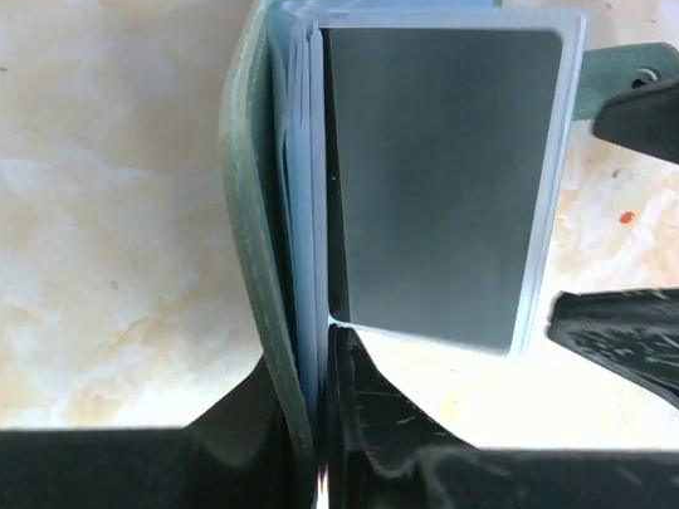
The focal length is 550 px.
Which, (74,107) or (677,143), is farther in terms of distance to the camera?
(677,143)

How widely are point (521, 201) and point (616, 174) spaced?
118 mm

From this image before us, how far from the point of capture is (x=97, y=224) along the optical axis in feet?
0.45

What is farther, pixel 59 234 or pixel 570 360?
pixel 570 360

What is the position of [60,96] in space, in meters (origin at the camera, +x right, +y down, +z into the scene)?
(-0.065, -0.037, 0.124)

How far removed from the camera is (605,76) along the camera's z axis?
161 mm

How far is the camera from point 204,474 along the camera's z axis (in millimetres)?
40

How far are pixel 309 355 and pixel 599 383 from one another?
20.6 centimetres

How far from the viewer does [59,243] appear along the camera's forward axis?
133 millimetres

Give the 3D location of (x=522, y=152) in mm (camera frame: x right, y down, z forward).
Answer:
(39, -22, 118)

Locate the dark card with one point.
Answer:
(443, 170)

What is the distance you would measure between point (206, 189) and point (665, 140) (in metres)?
0.13

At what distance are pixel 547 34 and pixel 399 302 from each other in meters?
0.07

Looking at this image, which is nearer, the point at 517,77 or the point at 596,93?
the point at 517,77

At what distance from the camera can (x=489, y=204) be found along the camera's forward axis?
0.12 metres

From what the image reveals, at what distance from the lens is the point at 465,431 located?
0.22 m

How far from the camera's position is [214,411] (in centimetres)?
8.9

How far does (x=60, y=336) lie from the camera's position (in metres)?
0.14
